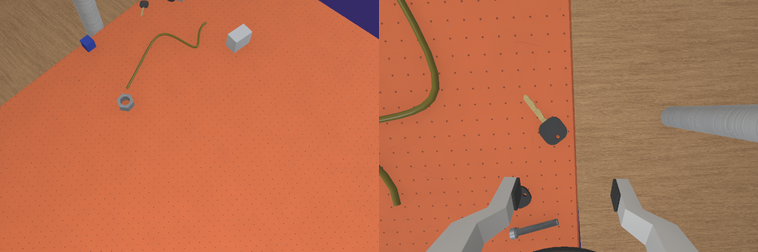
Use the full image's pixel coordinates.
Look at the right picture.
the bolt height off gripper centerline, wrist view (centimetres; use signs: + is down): 9.0
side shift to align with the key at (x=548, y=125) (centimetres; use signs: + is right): -2.0
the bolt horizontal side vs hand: left
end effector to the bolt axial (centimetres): 2.9
